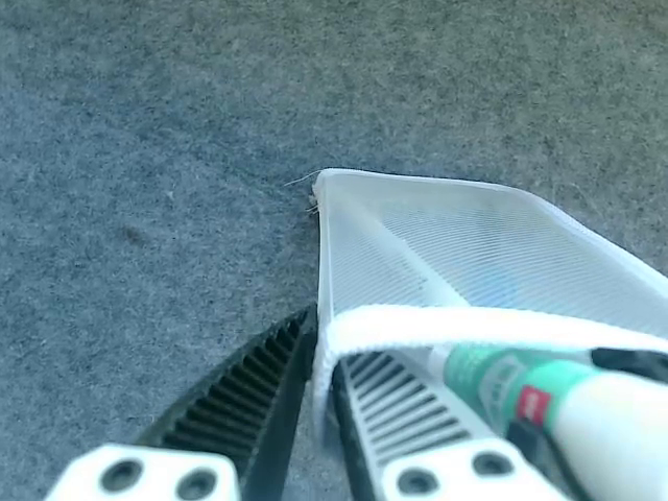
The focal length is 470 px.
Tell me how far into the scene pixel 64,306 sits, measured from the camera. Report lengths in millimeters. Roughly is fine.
255 mm
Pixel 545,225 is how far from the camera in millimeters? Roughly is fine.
271 mm
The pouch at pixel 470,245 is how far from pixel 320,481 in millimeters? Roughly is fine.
150 mm
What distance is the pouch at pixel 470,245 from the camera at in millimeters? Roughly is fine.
260 mm
